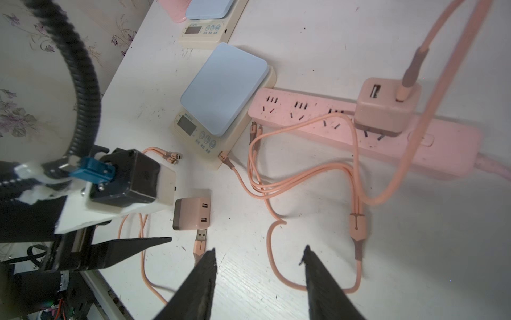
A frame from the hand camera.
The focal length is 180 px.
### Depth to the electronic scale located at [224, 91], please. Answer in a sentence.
From the viewpoint of this photo, the electronic scale located at [224, 91] is 11.0 in away.

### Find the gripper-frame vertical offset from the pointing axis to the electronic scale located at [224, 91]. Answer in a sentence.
The gripper-frame vertical offset from the gripper line to the electronic scale located at [224, 91] comes out to 2.0 in up.

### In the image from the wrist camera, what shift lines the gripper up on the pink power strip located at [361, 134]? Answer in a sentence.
Relative to where the gripper currently aims, the pink power strip located at [361, 134] lies 4.2 in right and 1.0 in up.

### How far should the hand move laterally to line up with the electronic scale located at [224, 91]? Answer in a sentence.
With respect to the gripper tips, the lateral displacement of the electronic scale located at [224, 91] is 2.1 in left.

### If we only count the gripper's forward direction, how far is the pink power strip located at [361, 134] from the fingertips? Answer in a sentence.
The remaining forward travel before the fingers are even with the pink power strip located at [361, 134] is 4.5 in.

